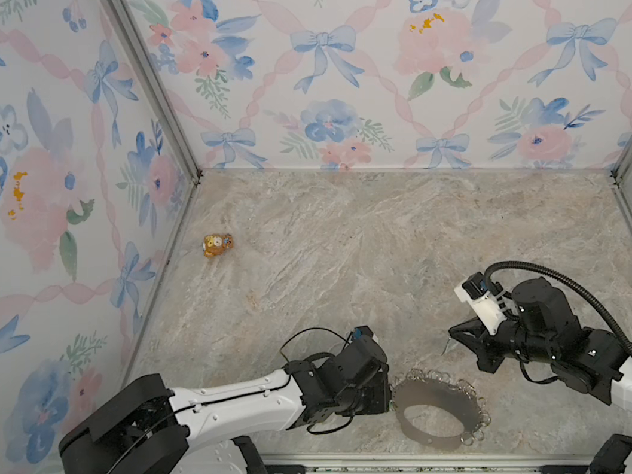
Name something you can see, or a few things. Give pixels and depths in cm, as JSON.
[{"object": "small brown bear toy", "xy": [213, 245], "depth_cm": 103.7}]
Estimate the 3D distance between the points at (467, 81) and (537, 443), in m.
0.78
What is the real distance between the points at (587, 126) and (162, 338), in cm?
112.7
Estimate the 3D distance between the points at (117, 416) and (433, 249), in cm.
75.1
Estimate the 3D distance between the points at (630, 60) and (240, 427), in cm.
106.6
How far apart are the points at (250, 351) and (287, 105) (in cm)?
58.7
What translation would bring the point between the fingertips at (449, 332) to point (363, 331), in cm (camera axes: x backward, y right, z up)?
-2.7, -15.3, -0.6
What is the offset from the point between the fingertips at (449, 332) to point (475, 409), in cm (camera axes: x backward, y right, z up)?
-5.6, 5.7, -15.8
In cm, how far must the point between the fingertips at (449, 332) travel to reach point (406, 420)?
19.7
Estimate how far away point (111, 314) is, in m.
0.90
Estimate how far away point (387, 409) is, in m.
0.74
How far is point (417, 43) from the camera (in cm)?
98.3
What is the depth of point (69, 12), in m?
0.78
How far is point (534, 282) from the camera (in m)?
0.65
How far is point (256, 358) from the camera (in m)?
0.91
